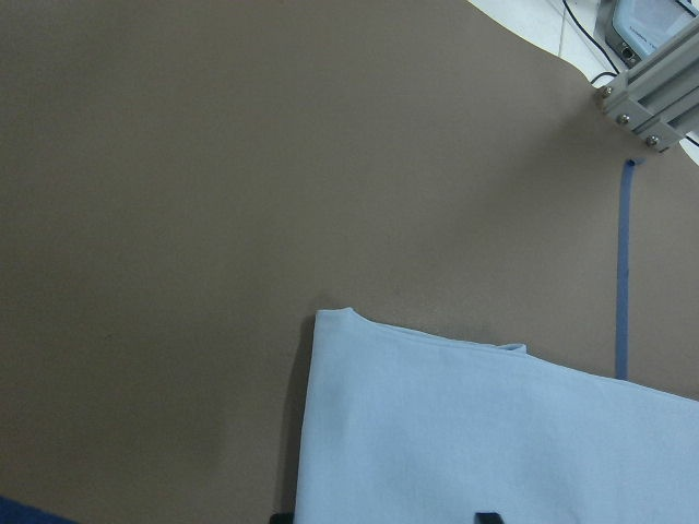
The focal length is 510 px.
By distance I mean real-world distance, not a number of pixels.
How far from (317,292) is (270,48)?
0.146 m

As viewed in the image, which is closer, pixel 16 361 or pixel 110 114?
pixel 16 361

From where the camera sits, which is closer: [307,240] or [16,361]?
[16,361]

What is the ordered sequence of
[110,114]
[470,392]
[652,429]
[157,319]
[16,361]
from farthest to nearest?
1. [652,429]
2. [470,392]
3. [110,114]
4. [157,319]
5. [16,361]

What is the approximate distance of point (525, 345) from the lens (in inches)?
11.12

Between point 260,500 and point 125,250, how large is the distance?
0.376 feet

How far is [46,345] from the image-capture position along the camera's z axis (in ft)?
0.610

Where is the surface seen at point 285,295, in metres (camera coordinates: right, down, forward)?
(-0.030, 0.014, 0.233)

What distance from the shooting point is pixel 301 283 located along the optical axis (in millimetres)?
239

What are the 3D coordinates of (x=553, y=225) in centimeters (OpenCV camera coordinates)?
(13.3, -2.6, 33.2)

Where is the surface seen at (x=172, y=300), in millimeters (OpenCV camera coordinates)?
(-74, 15, 211)

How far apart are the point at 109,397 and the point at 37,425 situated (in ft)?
0.079

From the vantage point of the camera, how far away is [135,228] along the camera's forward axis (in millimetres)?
216

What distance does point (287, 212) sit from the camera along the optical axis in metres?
0.251

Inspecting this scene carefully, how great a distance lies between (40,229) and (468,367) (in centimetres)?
20.3

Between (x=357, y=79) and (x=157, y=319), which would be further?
(x=357, y=79)

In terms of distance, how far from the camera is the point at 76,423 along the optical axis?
7.12 inches

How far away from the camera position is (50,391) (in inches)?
7.13

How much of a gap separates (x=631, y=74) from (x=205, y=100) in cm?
32.4

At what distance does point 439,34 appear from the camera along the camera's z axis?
0.359 m

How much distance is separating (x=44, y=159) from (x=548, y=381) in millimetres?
269

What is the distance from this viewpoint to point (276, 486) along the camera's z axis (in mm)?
201

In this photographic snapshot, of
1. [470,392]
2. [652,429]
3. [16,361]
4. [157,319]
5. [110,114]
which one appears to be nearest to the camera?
[16,361]
